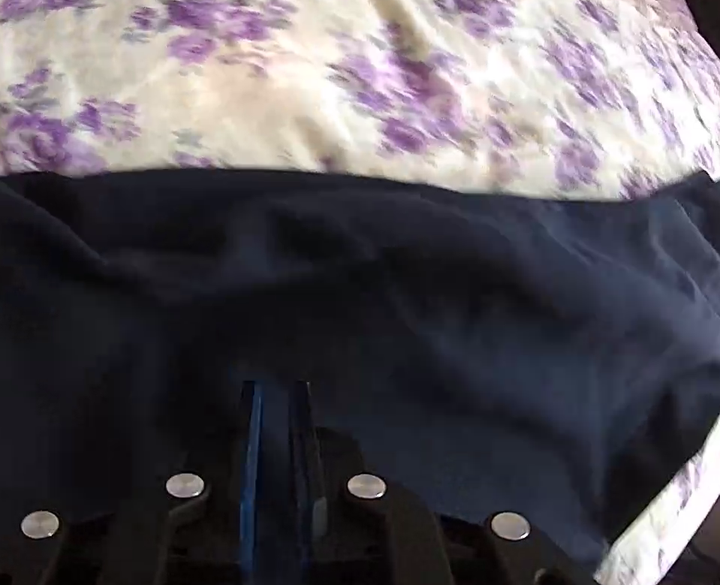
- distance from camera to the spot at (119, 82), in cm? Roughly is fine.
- About 16 centimetres.
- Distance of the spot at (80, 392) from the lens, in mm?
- About 125 millimetres.
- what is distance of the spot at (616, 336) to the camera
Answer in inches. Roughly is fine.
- About 9 inches.
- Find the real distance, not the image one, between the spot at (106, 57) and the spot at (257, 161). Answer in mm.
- About 82 millimetres.
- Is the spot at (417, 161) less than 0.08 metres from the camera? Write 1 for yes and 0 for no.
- 0
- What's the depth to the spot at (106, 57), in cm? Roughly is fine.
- About 15 centimetres.
